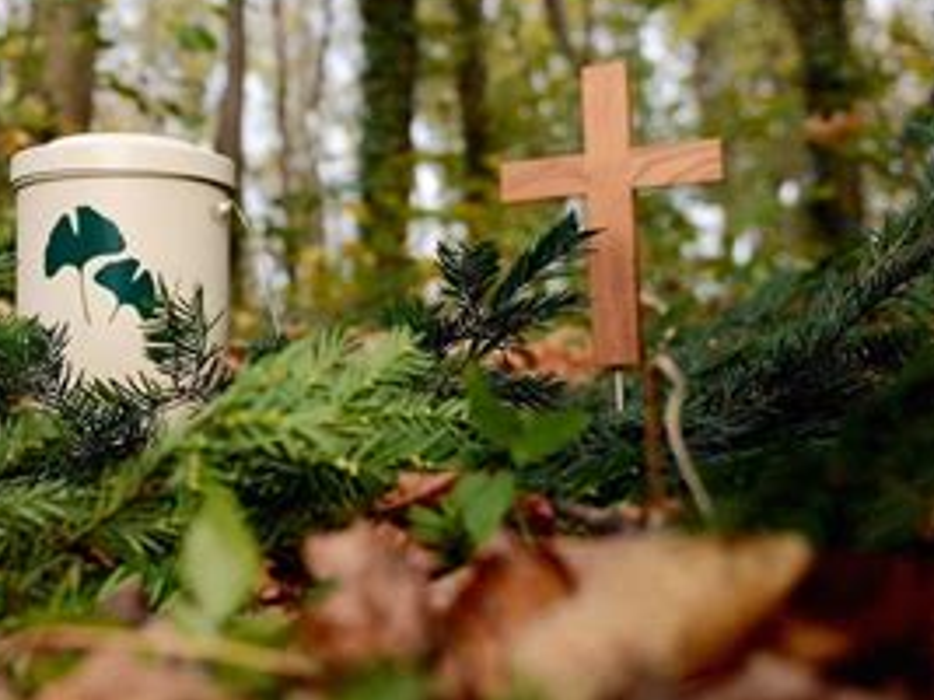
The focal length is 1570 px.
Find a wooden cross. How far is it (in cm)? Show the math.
Position in the image: (613, 201)
Edges: (613, 61), (613, 365)
Apparent size = 365 - 61 = 304 px
Real size ≈ 26.4 cm
Depth = focal length * real size / apparent size = 1570 * 26.4 / 304 = 136.3 cm
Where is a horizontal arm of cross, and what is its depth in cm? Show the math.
Position in the image: (641, 159)
Edges: (501, 183), (722, 159)
Apparent size = sqrt((722 - 501)^2 + (183 - 159)^2) = 222 px
Real size ≈ 19.2 cm
Depth = focal length * real size / apparent size = 1570 * 19.2 / 222 = 135.8 cm
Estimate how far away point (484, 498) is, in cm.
98.3
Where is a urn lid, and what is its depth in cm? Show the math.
Position in the image: (120, 159)
Edges: (12, 159), (232, 162)
Apparent size = sqrt((232 - 12)^2 + (162 - 159)^2) = 220 px
Real size ≈ 19.2 cm
Depth = focal length * real size / apparent size = 1570 * 19.2 / 220 = 137.0 cm
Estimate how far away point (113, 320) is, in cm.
136.3
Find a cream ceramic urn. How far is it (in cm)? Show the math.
Position in the image: (120, 239)
Edges: (71, 362), (166, 138)
Apparent size = sqrt((166 - 71)^2 + (362 - 138)^2) = 243 px
Real size ≈ 21.2 cm
Depth = focal length * real size / apparent size = 1570 * 21.2 / 243 = 137.0 cm
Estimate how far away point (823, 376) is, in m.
1.210
